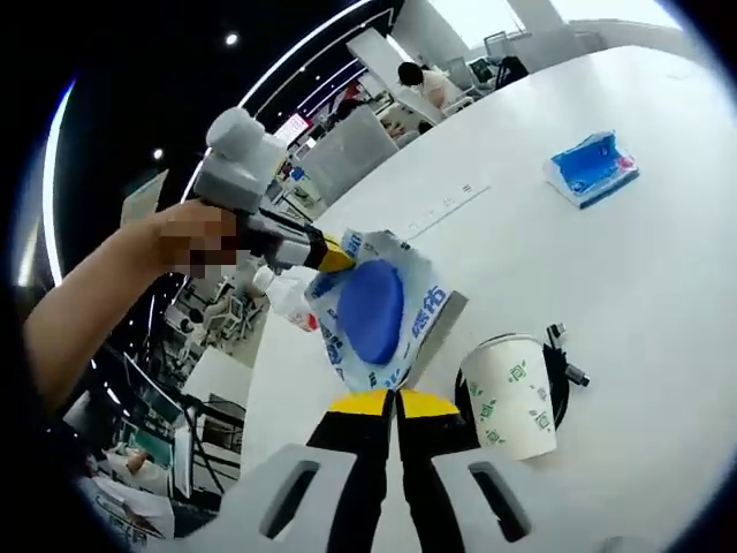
which is nearer, the surface at column 308, row 320 or the surface at column 333, row 198
Answer: the surface at column 308, row 320
need distance the surface at column 233, row 318 to the surface at column 237, row 287
Answer: approximately 52.1 centimetres
The surface at column 333, row 198 from the surface at column 308, row 320, distance?
Answer: approximately 92.7 centimetres
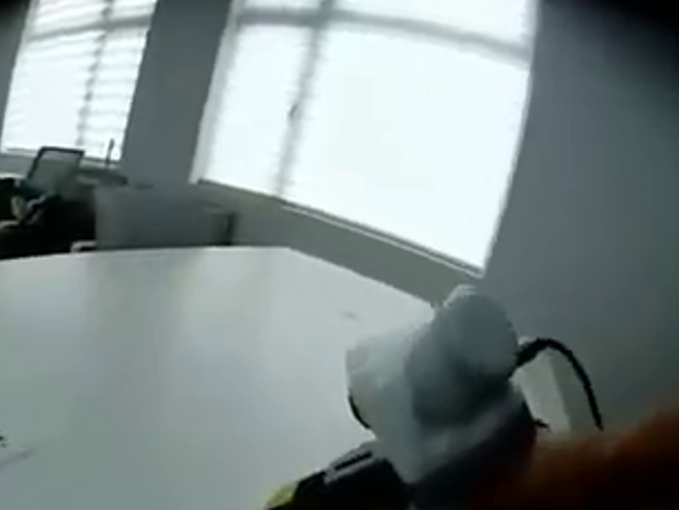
which is nearer, the surface at column 498, row 249 or the surface at column 345, row 413
Answer: the surface at column 345, row 413
need distance the surface at column 74, row 227 to the surface at column 249, row 213
Answer: approximately 104.8 centimetres
The surface at column 72, row 435 from the surface at column 345, row 413, distance?
Answer: approximately 36.4 centimetres
